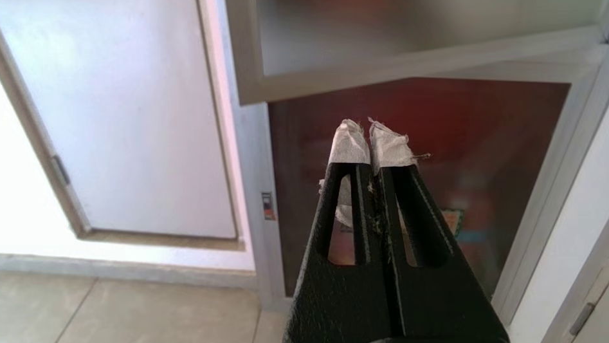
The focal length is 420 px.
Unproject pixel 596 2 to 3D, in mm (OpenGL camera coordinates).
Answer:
(444, 258, -587)

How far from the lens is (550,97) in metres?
0.711

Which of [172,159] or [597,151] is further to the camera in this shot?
[172,159]

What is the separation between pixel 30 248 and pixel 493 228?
1.494 meters

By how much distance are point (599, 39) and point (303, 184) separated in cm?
60.6

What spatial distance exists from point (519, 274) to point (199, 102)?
36.00 inches

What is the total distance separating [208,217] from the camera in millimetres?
1331

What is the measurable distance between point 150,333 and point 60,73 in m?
0.815

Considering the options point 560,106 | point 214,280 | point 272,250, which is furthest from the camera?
point 214,280

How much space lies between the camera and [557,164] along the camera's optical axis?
79.0cm

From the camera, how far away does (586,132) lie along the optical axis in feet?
2.410

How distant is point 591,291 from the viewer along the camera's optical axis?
793 millimetres

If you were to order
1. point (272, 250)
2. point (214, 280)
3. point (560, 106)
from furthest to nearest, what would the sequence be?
point (214, 280)
point (272, 250)
point (560, 106)

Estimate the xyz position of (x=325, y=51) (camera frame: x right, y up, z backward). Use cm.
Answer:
(2.5, 14.7, -50.2)

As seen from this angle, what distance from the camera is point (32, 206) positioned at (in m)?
1.357

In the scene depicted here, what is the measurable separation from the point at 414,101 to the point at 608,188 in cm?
37.7

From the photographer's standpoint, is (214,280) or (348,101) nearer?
(348,101)

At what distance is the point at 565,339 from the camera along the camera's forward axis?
894 mm

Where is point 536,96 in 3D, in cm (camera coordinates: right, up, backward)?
(41.8, 13.5, -71.6)

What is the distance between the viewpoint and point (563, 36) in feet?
1.964

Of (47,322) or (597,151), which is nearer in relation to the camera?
(597,151)

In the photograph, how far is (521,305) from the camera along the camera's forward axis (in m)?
1.067

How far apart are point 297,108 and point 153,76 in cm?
45.6
